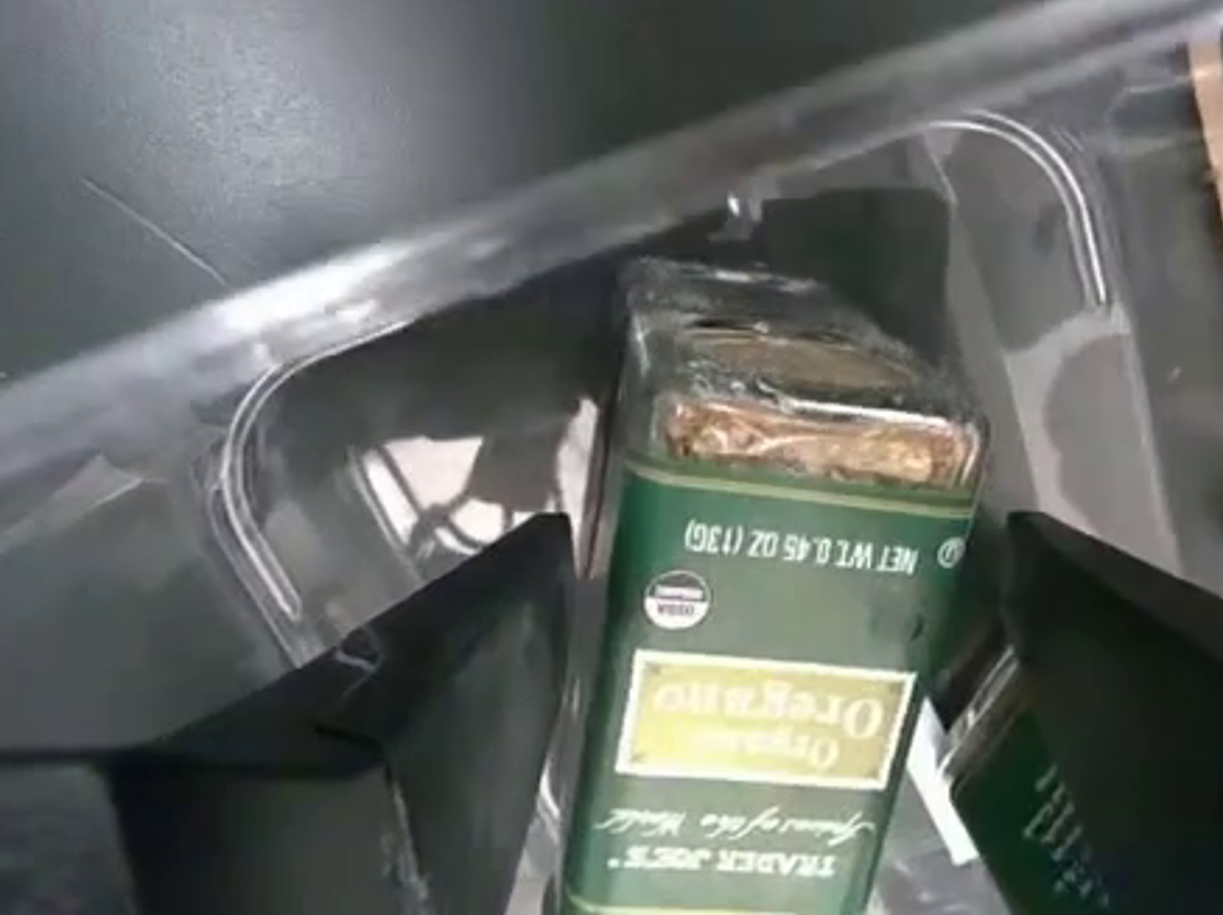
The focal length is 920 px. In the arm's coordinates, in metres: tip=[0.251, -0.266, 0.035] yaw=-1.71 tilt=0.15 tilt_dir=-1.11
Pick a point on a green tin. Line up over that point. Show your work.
Green tin: pixel (787, 580)
Where the gripper would land: (811, 558)
Gap right in the image: about -0.007 m
Gap up in the image: about 0.007 m (measured parallel to the ground, though from here the point appears below the landing spot)
Image right, in the arm's axes = (cos(yaw), sin(yaw)) = (cos(-1.71), sin(-1.71)) = (-0.139, -0.990)
Image up, in the arm's axes = (-sin(yaw), cos(yaw)) = (0.990, -0.139)
Move = gap right * image right + gap up * image up = -0.007 * (-0.139, -0.990) + 0.007 * (0.990, -0.139) = (0.008, 0.006) m
Goal = tip + move = (0.251, -0.266) + (0.008, 0.006) = (0.259, -0.260) m
Distance to move = sqrt(0.008^2 + 0.006^2) = 0.010 m
Already lined up (within 0.02 m)? 0.010 < 0.02, so yes
